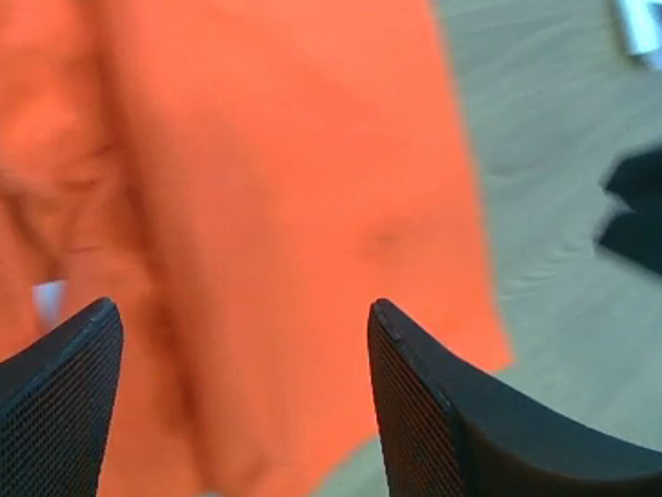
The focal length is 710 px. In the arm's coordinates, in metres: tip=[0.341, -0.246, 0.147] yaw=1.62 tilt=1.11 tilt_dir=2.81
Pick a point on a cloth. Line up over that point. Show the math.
Cloth: at (211, 135)
Going straight down, the gripper lands at: (39, 309)
Error right in the picture ≈ 0.053 m
Error up in the picture ≈ 0.063 m
Picture right, in the arm's axes = (cos(yaw), sin(yaw)) = (cos(1.62), sin(1.62)) = (-0.049, 0.999)
Picture up, in the arm's axes = (-sin(yaw), cos(yaw)) = (-0.999, -0.049)
Move = error right * picture right + error up * picture up = 0.053 * (-0.049, 0.999) + 0.063 * (-0.999, -0.049) = (-0.066, 0.050) m
Goal = tip + move = (0.341, -0.246) + (-0.066, 0.050) = (0.275, -0.196) m
Length of the move = sqrt((-0.066)^2 + 0.050^2) = 0.083 m
Already lined up (within 0.02 m)? 0.083 >= 0.02, so no
